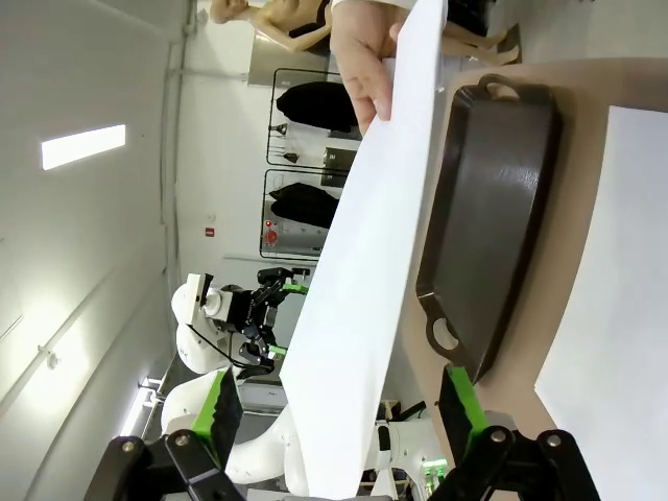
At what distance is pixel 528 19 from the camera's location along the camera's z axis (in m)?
1.46

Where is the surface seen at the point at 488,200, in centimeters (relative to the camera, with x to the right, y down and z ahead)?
(21.3, -8.4, 49.3)

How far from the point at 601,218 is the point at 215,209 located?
4199 mm

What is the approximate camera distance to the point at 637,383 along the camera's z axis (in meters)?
0.22

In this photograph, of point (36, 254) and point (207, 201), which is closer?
point (36, 254)

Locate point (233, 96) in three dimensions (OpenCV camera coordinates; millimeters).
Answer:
(-1076, -1713, 3580)

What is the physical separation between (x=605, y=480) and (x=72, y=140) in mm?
2941

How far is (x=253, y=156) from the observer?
3.86 m

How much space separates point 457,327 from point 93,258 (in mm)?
2933

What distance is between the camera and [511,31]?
1.63 m

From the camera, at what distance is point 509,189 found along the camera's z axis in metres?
0.44

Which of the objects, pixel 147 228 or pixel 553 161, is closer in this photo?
pixel 553 161

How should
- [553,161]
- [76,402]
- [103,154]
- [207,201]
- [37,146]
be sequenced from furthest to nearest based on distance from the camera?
[207,201], [103,154], [76,402], [37,146], [553,161]

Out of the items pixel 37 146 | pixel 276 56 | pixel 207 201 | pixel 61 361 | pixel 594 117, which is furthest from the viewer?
pixel 207 201

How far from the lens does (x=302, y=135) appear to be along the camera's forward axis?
3764mm

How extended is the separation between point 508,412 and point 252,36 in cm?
398.9

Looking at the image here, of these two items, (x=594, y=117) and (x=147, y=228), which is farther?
(x=147, y=228)

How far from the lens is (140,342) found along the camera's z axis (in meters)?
3.49

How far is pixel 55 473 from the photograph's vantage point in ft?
6.05

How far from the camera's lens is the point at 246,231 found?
13.960 ft

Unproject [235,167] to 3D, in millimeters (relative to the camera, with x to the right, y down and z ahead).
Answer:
(-1098, -1012, 3914)

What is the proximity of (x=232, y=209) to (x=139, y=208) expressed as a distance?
1105 millimetres

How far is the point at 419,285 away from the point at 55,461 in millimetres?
2848
